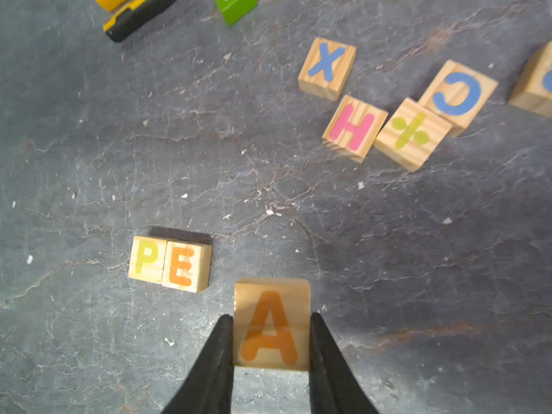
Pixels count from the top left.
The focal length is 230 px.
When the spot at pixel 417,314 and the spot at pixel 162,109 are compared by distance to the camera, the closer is the spot at pixel 417,314.
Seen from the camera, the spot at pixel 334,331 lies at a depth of 15.1 centimeters.
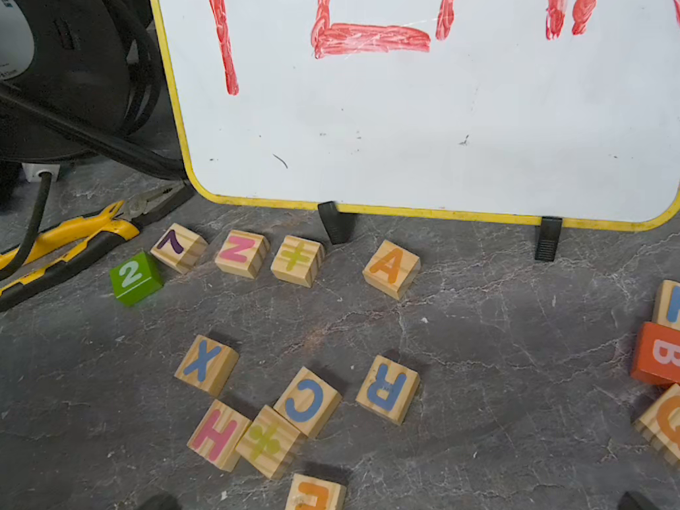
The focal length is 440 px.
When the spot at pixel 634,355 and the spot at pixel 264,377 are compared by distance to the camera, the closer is the spot at pixel 634,355.
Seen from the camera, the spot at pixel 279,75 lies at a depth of 32.0 centimeters.
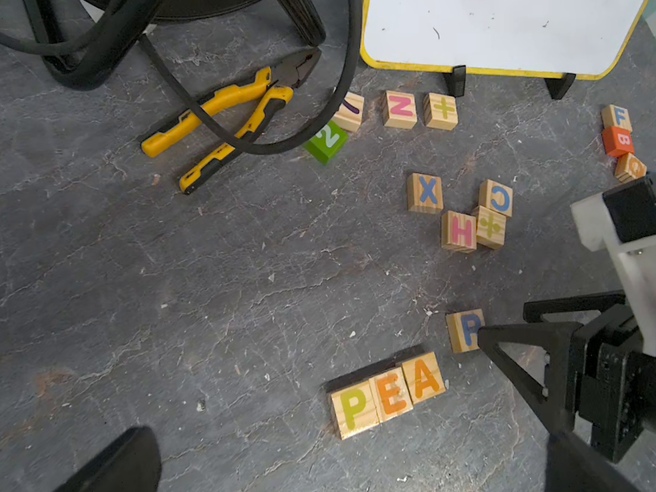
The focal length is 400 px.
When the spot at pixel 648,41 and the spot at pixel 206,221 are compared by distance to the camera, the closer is the spot at pixel 206,221.
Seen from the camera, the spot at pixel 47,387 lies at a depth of 25.5 centimeters.
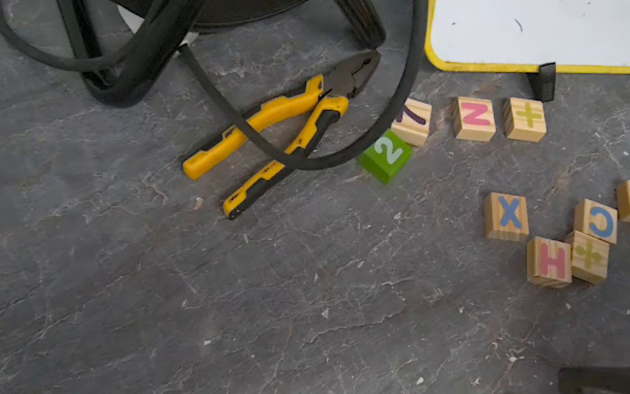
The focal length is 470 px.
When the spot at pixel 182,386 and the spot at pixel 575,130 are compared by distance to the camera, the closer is the spot at pixel 182,386.
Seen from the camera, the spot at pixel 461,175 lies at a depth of 36.9 centimeters.
